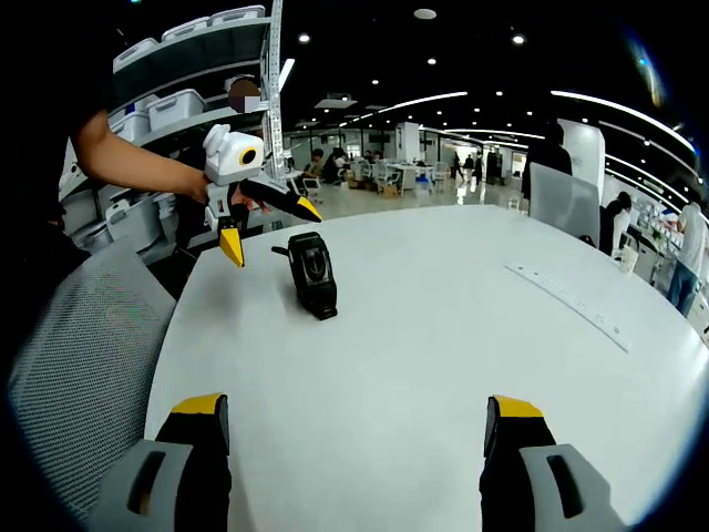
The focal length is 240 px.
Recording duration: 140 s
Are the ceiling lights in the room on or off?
The ceiling lights are on.

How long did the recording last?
The recording lasted 140 s.

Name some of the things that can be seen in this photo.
White table, black device, grippers, mesh chair, shelves with bins, people, ceiling lights

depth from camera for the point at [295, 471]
12.4 cm.

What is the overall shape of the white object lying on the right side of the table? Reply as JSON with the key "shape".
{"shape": "long thin strip"}

